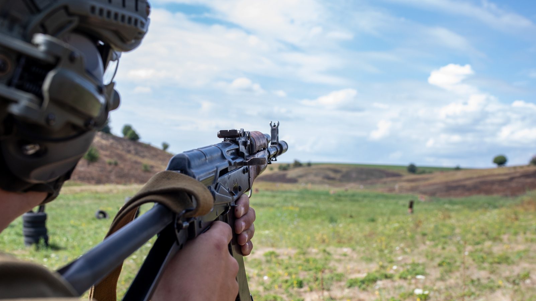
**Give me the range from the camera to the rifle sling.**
Its depth is about 79.1 cm.

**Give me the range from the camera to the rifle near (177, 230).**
Its depth is about 77.7 cm.

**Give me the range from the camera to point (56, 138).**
Its depth is about 65.7 cm.

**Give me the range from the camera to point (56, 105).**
Its depth is about 63.0 cm.

